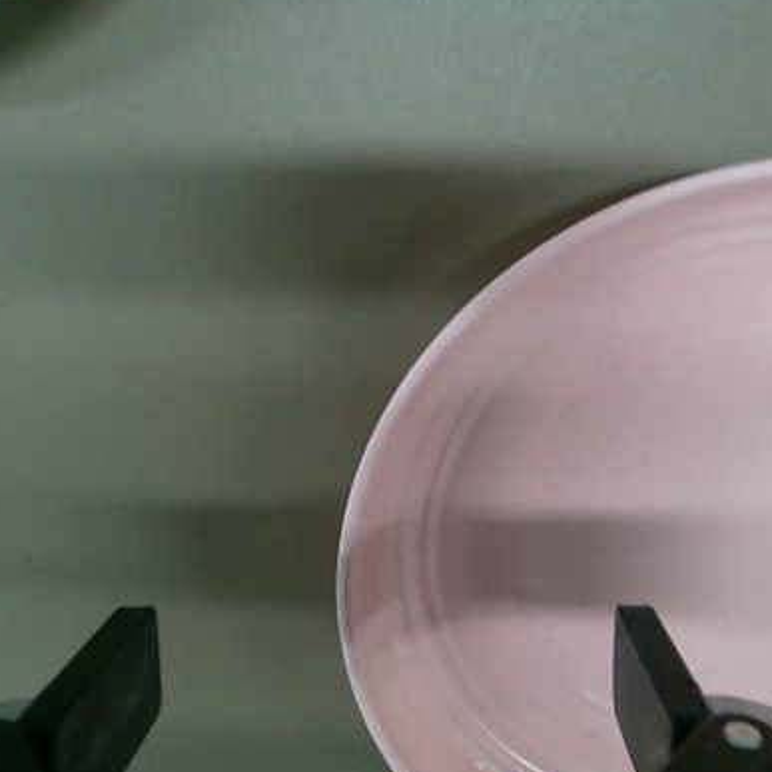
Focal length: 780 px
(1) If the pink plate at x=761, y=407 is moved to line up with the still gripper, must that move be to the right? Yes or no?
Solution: No
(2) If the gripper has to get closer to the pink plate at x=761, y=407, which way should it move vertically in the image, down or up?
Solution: Up
